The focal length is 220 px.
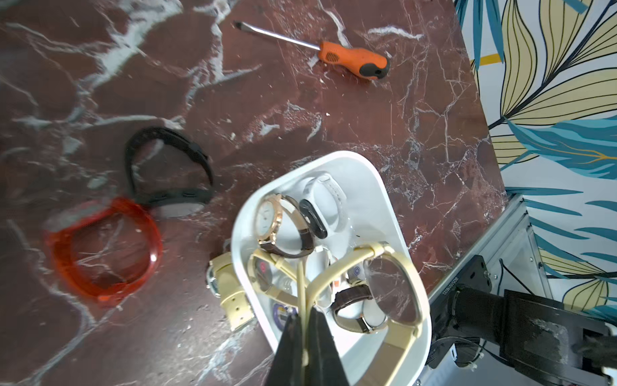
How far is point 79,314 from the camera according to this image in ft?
0.560

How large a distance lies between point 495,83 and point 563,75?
0.316ft

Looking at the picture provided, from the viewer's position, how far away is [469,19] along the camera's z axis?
469 millimetres

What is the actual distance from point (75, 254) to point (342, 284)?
0.249 meters

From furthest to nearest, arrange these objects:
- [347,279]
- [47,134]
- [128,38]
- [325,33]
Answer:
[325,33]
[347,279]
[128,38]
[47,134]

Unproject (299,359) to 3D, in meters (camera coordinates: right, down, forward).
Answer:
(-0.003, 0.048, 0.069)

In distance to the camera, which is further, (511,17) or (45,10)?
(511,17)

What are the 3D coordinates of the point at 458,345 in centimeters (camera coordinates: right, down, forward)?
(24.9, 23.7, 37.4)

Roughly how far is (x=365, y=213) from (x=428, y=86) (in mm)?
265

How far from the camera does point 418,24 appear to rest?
0.385 metres

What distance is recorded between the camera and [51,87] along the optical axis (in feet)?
0.562

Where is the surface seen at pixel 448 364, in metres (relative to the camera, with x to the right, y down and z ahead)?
(0.225, 0.258, 0.362)

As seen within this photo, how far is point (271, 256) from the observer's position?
0.212 meters

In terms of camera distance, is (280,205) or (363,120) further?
(363,120)

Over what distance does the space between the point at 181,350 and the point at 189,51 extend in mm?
264

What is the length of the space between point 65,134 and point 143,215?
0.083 meters

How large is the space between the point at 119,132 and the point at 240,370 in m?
0.237

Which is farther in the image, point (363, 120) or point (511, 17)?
point (511, 17)

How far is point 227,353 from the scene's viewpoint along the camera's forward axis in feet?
0.715

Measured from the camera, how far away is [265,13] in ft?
0.844

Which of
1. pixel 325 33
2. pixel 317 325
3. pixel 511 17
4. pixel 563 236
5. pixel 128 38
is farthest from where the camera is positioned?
pixel 563 236

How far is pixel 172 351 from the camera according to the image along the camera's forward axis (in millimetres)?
197

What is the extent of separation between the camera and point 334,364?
66mm
